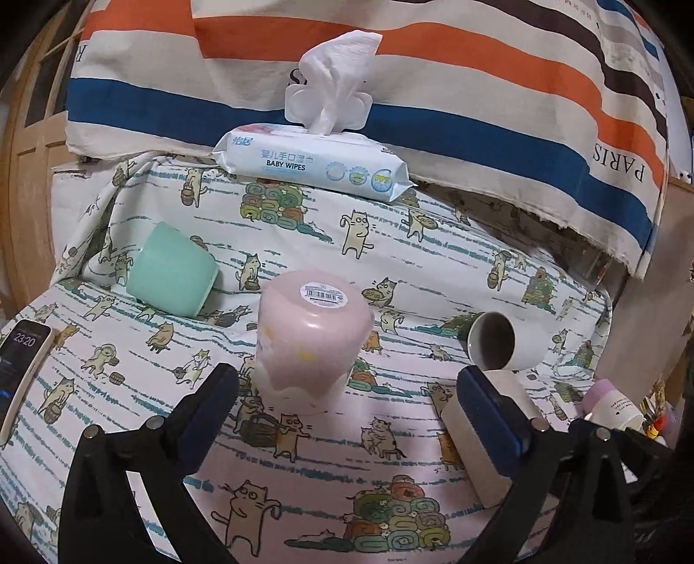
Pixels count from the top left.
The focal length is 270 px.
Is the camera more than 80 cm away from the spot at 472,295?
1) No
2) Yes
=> 1
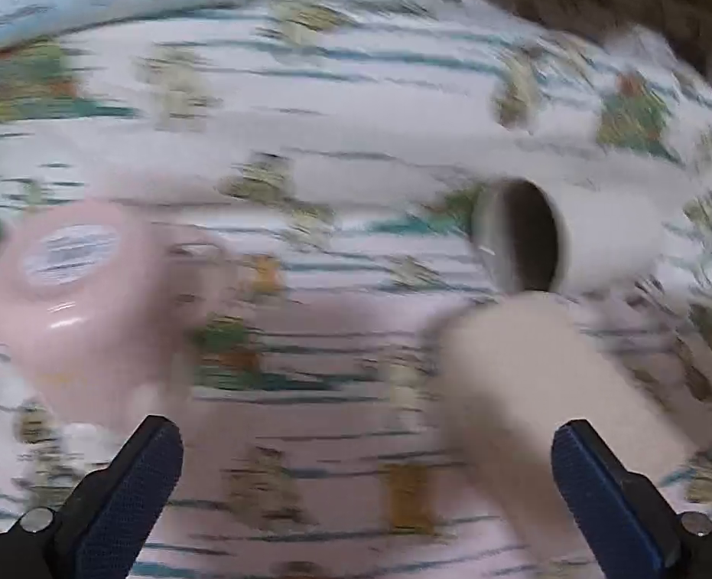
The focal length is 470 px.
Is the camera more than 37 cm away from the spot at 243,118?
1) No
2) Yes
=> 1
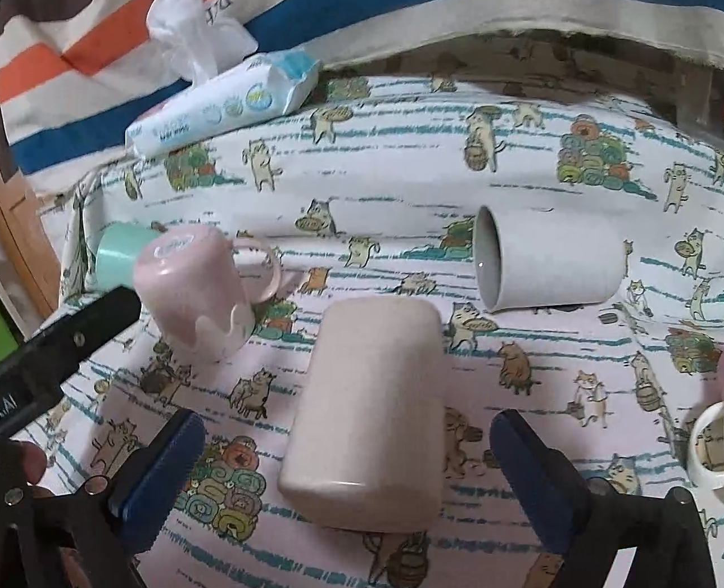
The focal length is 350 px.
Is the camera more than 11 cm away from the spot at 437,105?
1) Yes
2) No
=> 1
